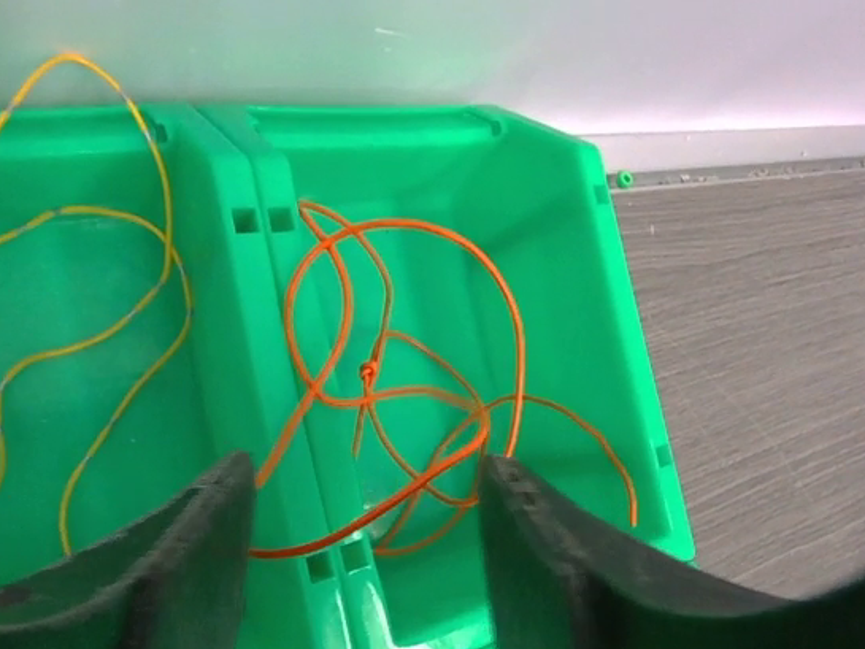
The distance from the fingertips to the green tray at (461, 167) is 16.1 centimetres.
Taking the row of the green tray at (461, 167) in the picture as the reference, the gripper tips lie below it.
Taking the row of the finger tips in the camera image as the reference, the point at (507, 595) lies below it.
